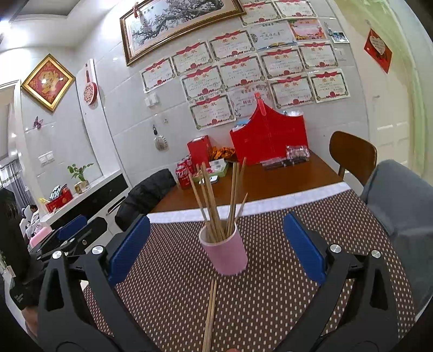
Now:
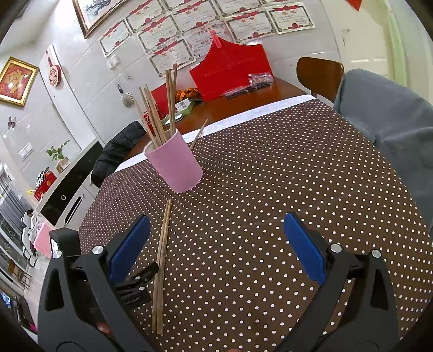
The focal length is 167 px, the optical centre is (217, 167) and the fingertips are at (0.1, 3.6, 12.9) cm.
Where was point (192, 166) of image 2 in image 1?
[242, 256]
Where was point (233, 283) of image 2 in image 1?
out of view
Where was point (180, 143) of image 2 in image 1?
[237, 242]
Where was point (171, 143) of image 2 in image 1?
[229, 241]
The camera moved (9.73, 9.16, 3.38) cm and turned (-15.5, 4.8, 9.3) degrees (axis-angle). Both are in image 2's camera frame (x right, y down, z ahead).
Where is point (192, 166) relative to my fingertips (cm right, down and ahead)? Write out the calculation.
Same point in image 1: (242, 256)
Lens distortion: too large to triangulate
Depth by eye: about 32.8 cm
Right of the camera = (x - centre x) * depth / focal length = (192 - 217) * 32.8 / 167 = -4.9 cm
Down from the camera = (y - centre y) * depth / focal length = (166 - 167) * 32.8 / 167 = -0.2 cm
Offset = (right, down, depth) - fingertips = (-4.9, -0.2, 32.8) - (0.1, 3.6, 12.9) = (-5.0, -3.8, 19.9) cm
Is that point where the fingertips would close? no
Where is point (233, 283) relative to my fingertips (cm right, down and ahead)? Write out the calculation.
Same point in image 1: out of view, so can't triangulate
Depth by eye: about 16.1 cm
Right of the camera: about 2.0 cm
Down from the camera: about 13.7 cm
Offset = (right, down, depth) - fingertips = (2.0, 13.7, 16.1) - (0.1, 3.6, 12.9) = (1.9, 10.1, 3.2) cm
Is that point where the fingertips would close? no
